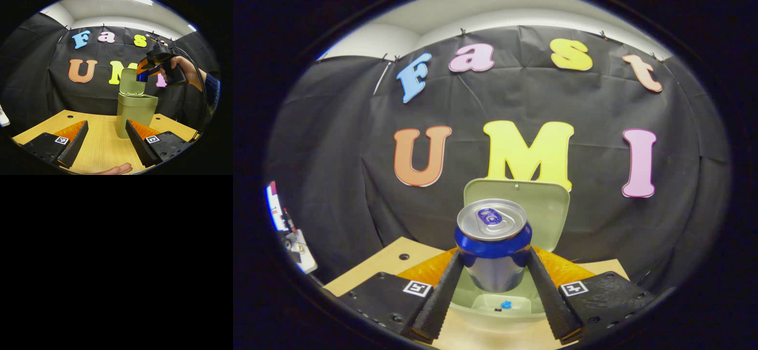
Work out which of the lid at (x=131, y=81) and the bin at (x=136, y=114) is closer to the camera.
bin
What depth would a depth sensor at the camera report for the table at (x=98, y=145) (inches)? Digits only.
9.9
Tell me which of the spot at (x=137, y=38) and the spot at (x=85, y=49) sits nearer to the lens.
spot at (x=85, y=49)
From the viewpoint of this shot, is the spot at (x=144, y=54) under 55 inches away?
Yes.
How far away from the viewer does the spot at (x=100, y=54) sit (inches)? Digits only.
31.1
